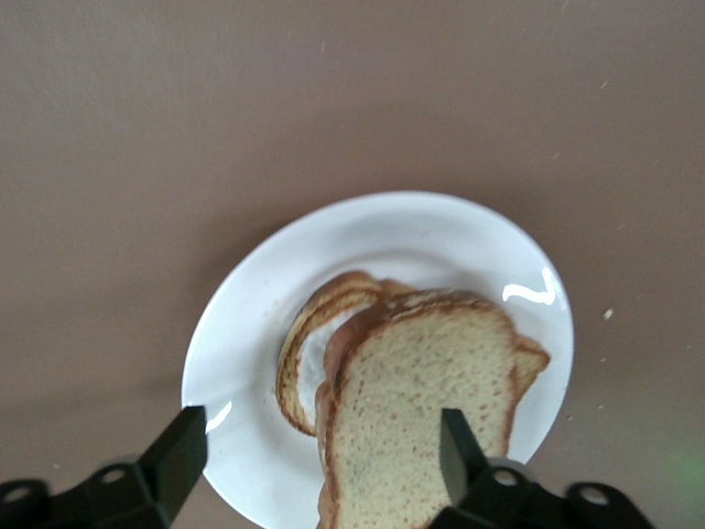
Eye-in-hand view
| distance between the plate at (408, 236) and the spot at pixel (303, 164) | 6.6 centimeters |
| the plate at (408, 236) depth (from camera) | 21.8 centimeters |
| the spot at pixel (465, 356) distance to camera | 20.5 centimeters |
| viewer distance to the spot at pixel (87, 114) | 19.7 centimeters |
| depth gap the spot at pixel (546, 368) vs the spot at pixel (303, 164) | 3.4 centimeters |
| the spot at pixel (560, 370) depth | 25.8 centimeters |
